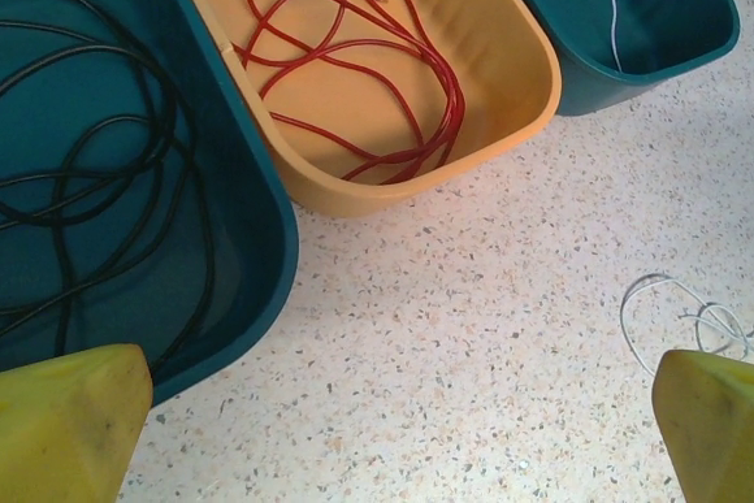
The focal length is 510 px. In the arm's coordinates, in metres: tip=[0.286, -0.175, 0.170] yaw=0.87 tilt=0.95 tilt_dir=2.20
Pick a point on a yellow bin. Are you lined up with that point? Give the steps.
Yellow bin: pixel (477, 21)
Spot straight below the gripper: (291, 404)
Error right in the picture ≈ 0.086 m
Error up in the picture ≈ 0.213 m
Picture right, in the arm's axes = (cos(yaw), sin(yaw)) = (cos(0.87), sin(0.87)) = (0.645, 0.764)
Picture up, in the arm's axes = (-sin(yaw), cos(yaw)) = (-0.764, 0.645)
Move = error right × picture right + error up × picture up = 0.086 × (0.645, 0.764) + 0.213 × (-0.764, 0.645) = (-0.107, 0.203) m
New position = tip + move = (0.286, -0.175) + (-0.107, 0.203) = (0.179, 0.028) m
Distance to move = √((-0.107)² + 0.203²) = 0.229 m
Lined up (within 0.02 m)? 0.229 ≥ 0.02, so no
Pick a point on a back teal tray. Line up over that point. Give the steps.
Back teal tray: pixel (676, 9)
Spot straight below the gripper: (291, 404)
Error right in the picture ≈ 0.248 m
Error up in the picture ≈ 0.268 m
Picture right, in the arm's axes = (cos(yaw), sin(yaw)) = (cos(0.87), sin(0.87)) = (0.645, 0.764)
Picture up, in the arm's axes = (-sin(yaw), cos(yaw)) = (-0.764, 0.645)
Move = error right × picture right + error up × picture up = 0.248 × (0.645, 0.764) + 0.268 × (-0.764, 0.645) = (-0.045, 0.362) m
New position = tip + move = (0.286, -0.175) + (-0.045, 0.362) = (0.241, 0.187) m
Distance to move = √((-0.045)² + 0.362²) = 0.365 m
Lined up before the move (within 0.02 m)? 0.365 ≥ 0.02, so no
